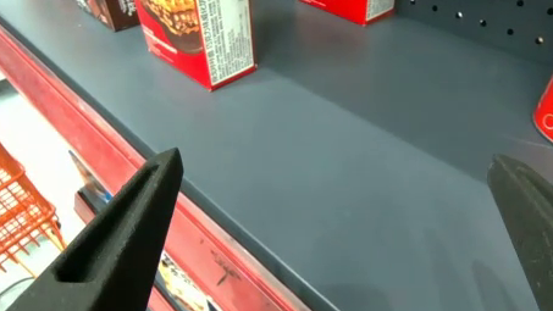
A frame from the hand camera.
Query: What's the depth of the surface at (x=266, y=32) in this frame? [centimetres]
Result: about 39.7 cm
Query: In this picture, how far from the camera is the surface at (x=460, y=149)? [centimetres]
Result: about 25.7 cm
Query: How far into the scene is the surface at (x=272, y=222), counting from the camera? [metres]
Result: about 0.226 m
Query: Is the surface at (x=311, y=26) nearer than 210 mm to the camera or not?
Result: no
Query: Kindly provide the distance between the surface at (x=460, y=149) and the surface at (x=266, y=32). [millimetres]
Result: about 224 mm
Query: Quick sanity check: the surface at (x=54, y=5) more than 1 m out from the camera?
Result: no
